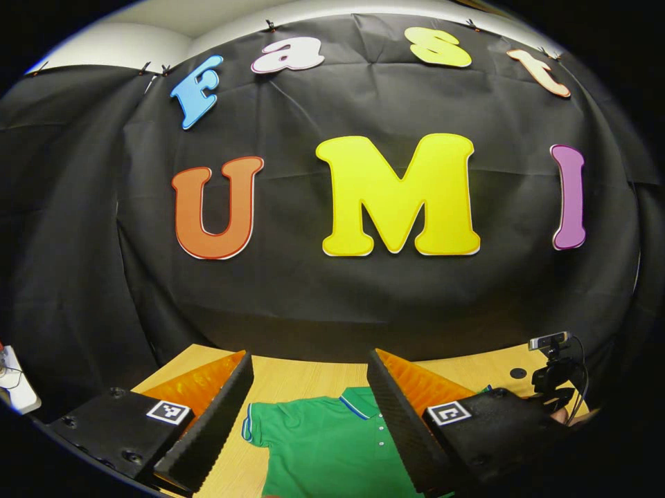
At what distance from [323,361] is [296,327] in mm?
130

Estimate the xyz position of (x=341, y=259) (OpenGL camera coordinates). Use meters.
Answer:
(0.018, -0.024, -0.430)

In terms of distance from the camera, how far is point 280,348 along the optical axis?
1.625 feet

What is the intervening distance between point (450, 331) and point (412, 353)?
0.108 m

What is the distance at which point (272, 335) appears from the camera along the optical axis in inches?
19.40

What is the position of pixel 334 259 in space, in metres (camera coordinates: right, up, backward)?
(0.005, -0.024, -0.431)

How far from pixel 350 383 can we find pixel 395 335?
0.163m

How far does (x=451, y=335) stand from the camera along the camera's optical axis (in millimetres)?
439

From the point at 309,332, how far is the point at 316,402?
0.189 meters

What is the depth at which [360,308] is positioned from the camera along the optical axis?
1.459ft

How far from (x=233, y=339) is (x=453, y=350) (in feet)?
1.915

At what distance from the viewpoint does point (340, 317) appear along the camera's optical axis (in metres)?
0.453

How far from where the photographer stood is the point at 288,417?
11.80 inches

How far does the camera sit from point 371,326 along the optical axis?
0.455 meters

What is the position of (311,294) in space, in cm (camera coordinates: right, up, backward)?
(-4.3, -10.8, -45.3)

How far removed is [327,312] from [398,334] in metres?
0.173

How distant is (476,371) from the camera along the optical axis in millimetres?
367

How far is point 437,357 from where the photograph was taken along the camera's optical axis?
454 mm
